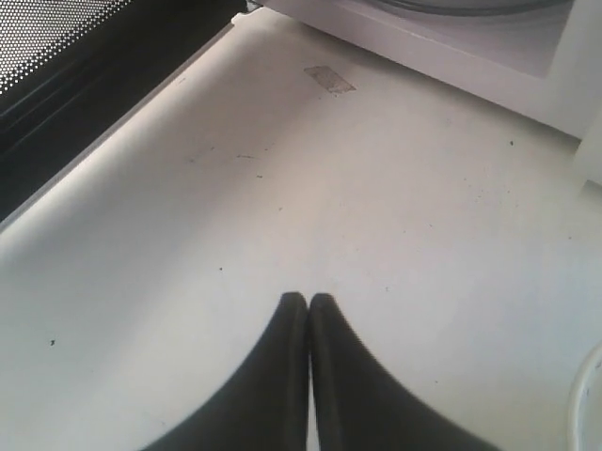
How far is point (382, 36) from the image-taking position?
39.5 centimetres

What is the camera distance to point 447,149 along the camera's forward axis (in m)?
0.363

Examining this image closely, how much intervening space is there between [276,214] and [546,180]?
0.648 ft

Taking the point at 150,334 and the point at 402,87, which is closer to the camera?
the point at 150,334

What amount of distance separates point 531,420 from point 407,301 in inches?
3.41

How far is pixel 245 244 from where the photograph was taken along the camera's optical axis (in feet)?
1.042

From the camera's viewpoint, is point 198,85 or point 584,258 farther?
point 198,85

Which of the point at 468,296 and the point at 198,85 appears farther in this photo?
the point at 198,85

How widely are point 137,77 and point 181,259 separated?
17.9cm

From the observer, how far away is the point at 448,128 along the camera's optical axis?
0.378m

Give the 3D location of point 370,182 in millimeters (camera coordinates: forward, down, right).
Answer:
(347, -18, 53)

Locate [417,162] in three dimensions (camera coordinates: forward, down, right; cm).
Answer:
(35.7, -3.4, 9.0)

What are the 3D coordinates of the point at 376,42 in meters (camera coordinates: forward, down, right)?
(0.404, -0.142, 0.067)

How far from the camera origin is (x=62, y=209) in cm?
34.6

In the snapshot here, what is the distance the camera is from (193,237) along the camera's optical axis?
0.324 metres

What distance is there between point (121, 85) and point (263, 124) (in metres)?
0.121

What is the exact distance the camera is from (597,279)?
0.287 meters

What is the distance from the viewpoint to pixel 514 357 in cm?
26.1

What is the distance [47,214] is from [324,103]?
237mm

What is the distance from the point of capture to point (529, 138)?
1.199 ft

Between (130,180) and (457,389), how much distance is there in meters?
0.269
